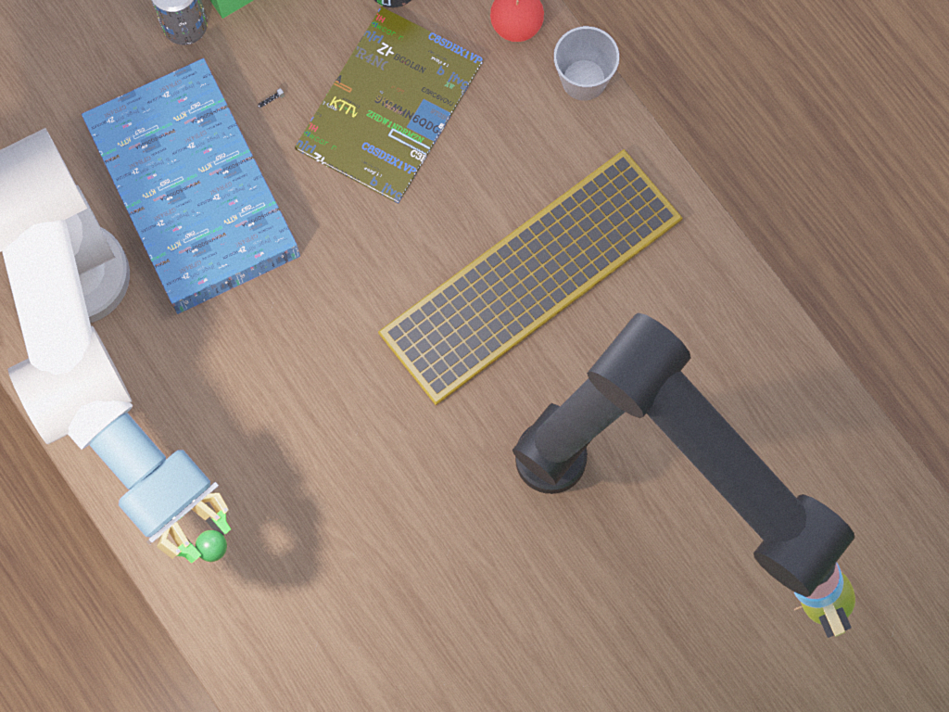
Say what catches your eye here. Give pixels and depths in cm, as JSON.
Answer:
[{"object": "ball", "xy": [211, 545], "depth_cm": 259.6}, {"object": "box", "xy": [191, 185], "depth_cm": 289.0}]

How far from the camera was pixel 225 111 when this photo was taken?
2918mm

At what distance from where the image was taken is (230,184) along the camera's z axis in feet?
9.481

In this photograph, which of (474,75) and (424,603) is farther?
(474,75)

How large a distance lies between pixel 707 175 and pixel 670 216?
0.895m

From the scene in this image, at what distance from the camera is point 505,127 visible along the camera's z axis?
2964 millimetres

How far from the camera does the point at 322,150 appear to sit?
294.4 cm

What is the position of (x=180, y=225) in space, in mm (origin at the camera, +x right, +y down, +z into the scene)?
(-404, -179, 2874)

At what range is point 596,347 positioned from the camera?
9.439 ft

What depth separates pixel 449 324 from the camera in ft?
9.426

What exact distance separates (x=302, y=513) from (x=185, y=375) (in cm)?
25.3

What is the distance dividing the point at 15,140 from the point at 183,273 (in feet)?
1.106

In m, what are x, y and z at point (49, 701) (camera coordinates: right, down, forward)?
(-0.719, 0.584, 3.541)

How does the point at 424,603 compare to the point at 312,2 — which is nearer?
the point at 424,603

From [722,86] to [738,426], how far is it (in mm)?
1149

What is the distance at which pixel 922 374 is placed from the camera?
12.070 ft

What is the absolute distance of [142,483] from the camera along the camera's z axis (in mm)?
2587
